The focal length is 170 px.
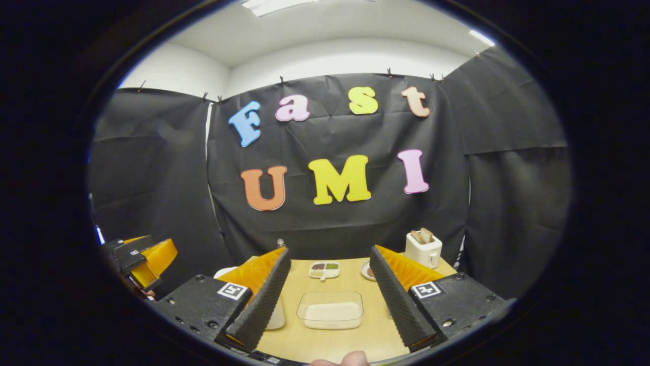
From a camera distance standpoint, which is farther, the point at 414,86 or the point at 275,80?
the point at 275,80

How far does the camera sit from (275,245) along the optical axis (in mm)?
1016

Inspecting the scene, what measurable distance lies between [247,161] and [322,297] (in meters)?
1.009

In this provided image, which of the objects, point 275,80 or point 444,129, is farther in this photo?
point 275,80

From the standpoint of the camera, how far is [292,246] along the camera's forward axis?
101.1cm

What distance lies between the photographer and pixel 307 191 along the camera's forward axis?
101.1cm

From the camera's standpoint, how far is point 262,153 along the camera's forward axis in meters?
1.014

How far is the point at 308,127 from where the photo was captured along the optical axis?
1.000 meters

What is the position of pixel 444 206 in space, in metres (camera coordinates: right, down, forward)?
(0.826, 0.159, 0.906)

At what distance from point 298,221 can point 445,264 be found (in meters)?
0.932

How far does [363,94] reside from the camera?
969 millimetres

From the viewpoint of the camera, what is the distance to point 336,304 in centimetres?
47.9

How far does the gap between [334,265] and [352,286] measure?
21.1 cm

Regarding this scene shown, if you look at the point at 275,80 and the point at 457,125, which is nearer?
the point at 457,125

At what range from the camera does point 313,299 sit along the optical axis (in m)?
0.524

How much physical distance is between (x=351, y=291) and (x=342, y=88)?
1.393 m

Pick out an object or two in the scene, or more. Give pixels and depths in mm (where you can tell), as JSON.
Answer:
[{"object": "cooker", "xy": [278, 314]}, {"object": "plate", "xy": [367, 271]}, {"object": "divided dish", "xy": [324, 270], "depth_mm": 759}, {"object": "white toaster", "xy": [424, 249], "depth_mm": 572}]

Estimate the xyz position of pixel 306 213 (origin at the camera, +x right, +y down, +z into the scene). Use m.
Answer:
(-0.120, 0.195, 1.010)
